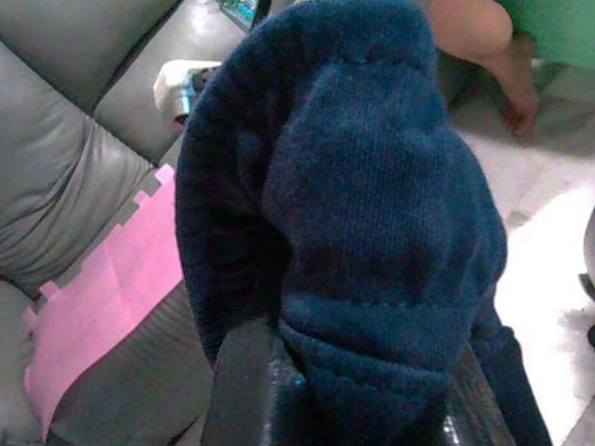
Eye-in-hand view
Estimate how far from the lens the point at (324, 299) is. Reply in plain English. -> The depth is 6.1 cm.
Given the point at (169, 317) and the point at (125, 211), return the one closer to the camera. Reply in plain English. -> the point at (169, 317)
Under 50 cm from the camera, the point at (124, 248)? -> no
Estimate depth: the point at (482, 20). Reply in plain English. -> Approximately 83.5 cm.
